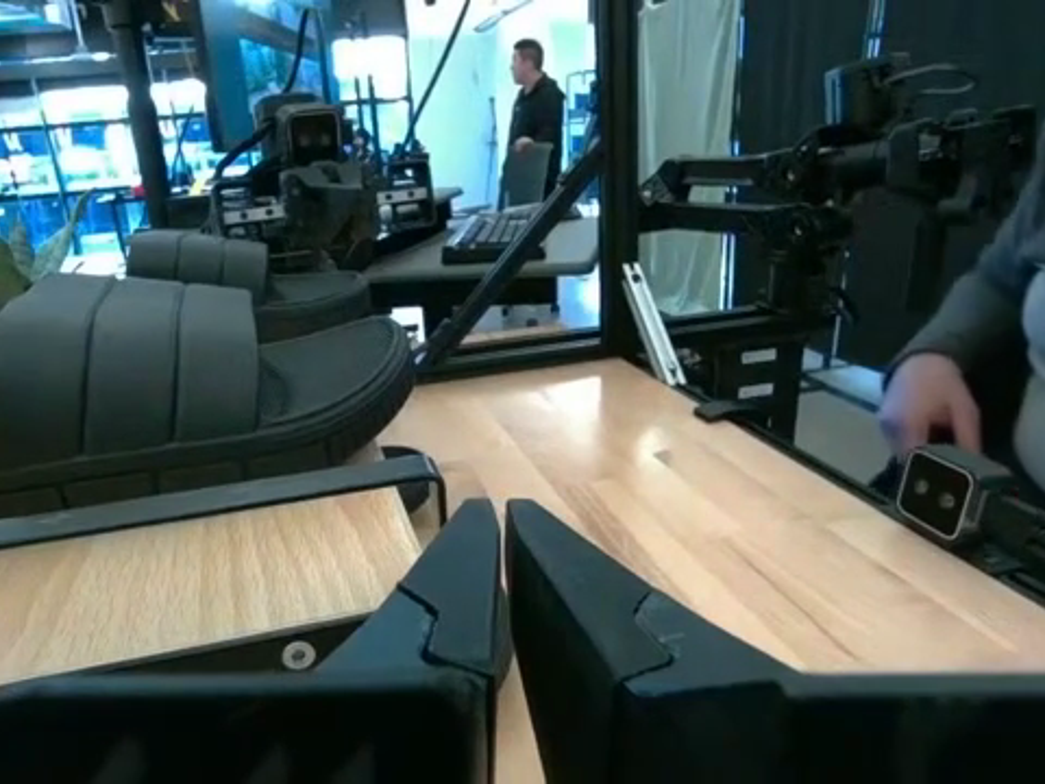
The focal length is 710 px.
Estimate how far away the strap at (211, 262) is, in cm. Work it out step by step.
True size ≈ 7.7 cm
Endpoints: (132, 245), (266, 275)
Size in the image = √((266 - 132)² + (275 - 245)²) = 137 px
Distance = focal length · true size / size in the image = 710 · 7.7 / 137 = 39.9 cm
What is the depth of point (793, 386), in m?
0.839
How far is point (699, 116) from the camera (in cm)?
328.3
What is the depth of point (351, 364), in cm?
25.2
